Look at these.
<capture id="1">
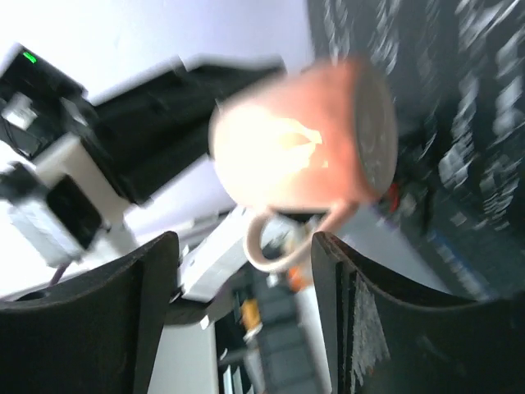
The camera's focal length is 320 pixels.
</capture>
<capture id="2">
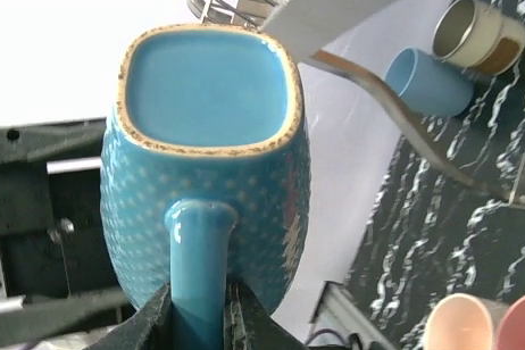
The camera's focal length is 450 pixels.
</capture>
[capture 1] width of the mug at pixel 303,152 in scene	10 centimeters.
